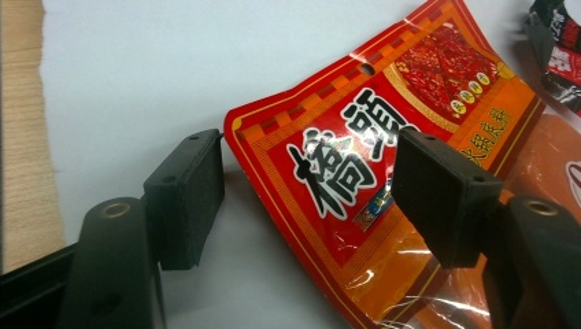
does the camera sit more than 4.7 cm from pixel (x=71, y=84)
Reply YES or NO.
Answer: YES
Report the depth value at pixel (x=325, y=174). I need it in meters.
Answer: 0.111 m
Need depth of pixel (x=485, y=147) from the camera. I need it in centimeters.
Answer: 13.6 cm
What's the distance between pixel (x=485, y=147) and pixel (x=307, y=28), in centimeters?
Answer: 10.3 cm
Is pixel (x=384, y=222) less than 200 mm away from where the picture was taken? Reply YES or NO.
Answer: YES
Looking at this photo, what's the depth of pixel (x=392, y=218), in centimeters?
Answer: 10.9 cm
